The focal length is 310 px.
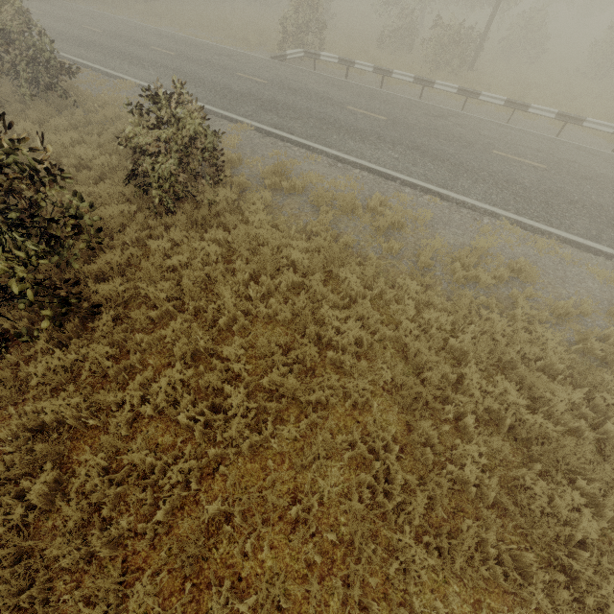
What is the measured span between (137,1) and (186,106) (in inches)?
1096

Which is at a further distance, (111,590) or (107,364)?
(107,364)

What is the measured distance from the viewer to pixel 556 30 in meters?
29.7

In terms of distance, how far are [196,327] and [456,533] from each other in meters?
4.80

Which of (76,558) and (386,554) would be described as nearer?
(76,558)

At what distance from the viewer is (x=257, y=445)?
463 cm

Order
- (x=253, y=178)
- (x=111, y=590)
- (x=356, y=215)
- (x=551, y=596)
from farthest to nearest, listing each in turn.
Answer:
1. (x=253, y=178)
2. (x=356, y=215)
3. (x=551, y=596)
4. (x=111, y=590)

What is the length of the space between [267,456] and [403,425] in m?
2.22

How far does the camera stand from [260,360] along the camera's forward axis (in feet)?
18.2

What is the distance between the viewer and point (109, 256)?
19.8ft

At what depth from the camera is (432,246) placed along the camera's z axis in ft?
23.3

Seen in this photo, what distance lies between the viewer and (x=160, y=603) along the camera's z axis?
350cm

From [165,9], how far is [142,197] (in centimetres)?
2281

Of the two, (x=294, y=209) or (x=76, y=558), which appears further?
(x=294, y=209)

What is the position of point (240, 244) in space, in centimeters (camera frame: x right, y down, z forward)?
(-155, -146, 713)

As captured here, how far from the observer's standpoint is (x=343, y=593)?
3668mm

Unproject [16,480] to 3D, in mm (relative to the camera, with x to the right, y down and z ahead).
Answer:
(-3914, 2336, 4141)

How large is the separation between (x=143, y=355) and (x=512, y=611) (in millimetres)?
6292

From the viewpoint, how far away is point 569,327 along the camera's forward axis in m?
6.33

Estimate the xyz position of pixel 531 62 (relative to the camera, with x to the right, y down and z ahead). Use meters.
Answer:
(15.05, -16.33, 20.53)

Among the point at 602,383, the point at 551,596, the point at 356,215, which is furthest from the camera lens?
the point at 356,215

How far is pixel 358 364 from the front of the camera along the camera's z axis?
497 centimetres

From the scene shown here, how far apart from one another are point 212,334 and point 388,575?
4370 mm
